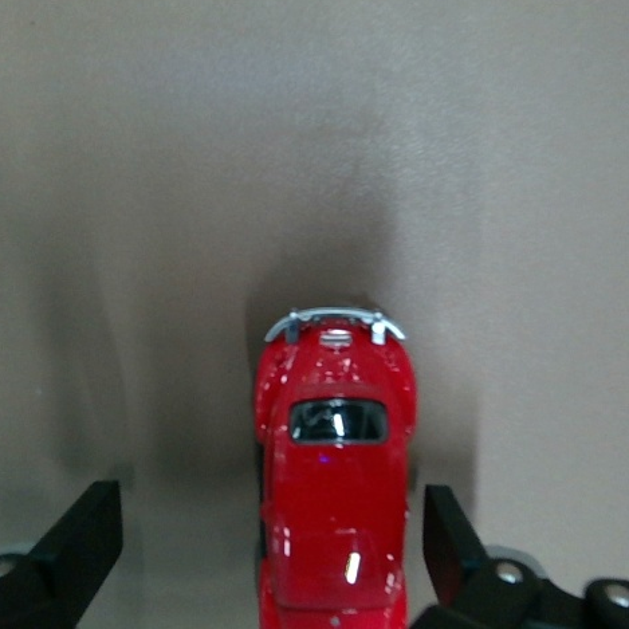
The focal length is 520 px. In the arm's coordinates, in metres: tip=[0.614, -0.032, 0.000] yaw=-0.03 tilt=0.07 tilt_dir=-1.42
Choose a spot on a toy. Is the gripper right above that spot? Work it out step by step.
Toy: pixel (333, 482)
Spot straight below the gripper: (277, 498)
Error right in the picture ~ 0.015 m
Error up in the picture ~ 0.024 m
Picture right, in the arm's axes = (cos(yaw), sin(yaw)) = (cos(-0.03), sin(-0.03)) = (1.000, -0.030)
Picture up, in the arm's axes = (-sin(yaw), cos(yaw)) = (0.030, 1.000)
Move = error right * picture right + error up * picture up = 0.015 * (1.000, -0.030) + 0.024 * (0.030, 1.000) = (0.016, 0.024) m
Target = tip + move = (0.614, -0.032) + (0.016, 0.024) = (0.630, -0.008) m
Distance to move = sqrt(0.016**2 + 0.024**2) = 0.029 m
Lined up (within 0.02 m)? 0.029 >= 0.02, so no
